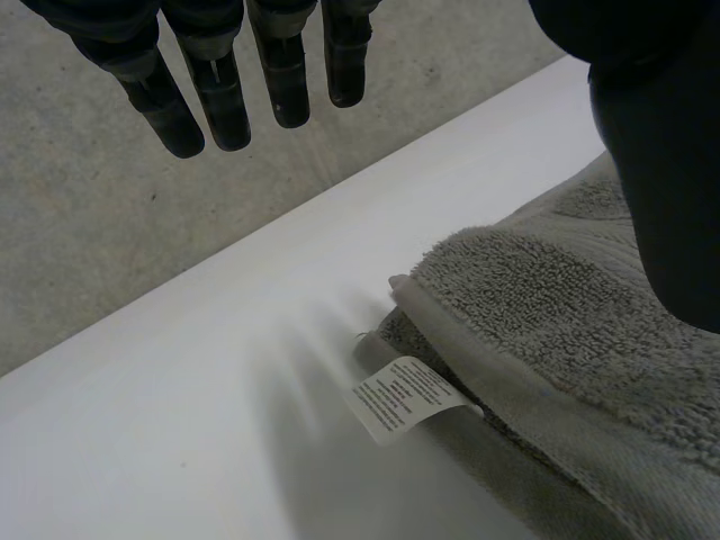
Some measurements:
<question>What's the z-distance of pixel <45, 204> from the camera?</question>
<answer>approximately 19.7 inches</answer>
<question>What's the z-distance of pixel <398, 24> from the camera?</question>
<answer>approximately 23.6 inches</answer>
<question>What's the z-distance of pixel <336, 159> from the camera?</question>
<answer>approximately 24.4 inches</answer>
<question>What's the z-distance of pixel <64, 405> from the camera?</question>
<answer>approximately 15.0 inches</answer>
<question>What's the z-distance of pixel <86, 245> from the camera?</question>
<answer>approximately 20.8 inches</answer>
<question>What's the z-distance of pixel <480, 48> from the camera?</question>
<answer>approximately 25.9 inches</answer>
